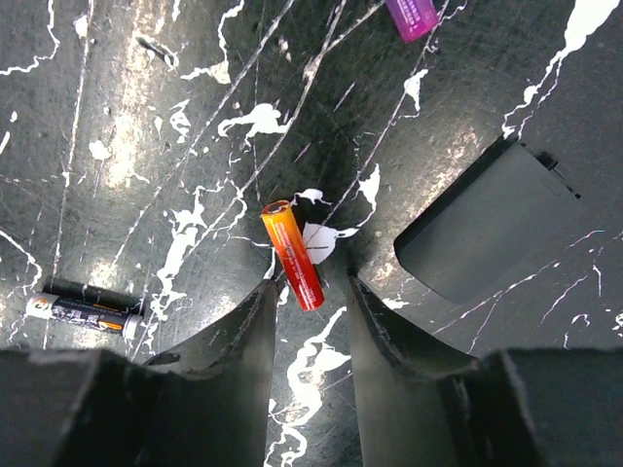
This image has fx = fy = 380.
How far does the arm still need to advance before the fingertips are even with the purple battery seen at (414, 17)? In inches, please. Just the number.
0.9
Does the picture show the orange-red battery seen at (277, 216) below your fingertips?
no
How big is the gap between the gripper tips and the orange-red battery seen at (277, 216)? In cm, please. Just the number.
3.7
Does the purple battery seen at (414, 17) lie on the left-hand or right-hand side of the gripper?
right
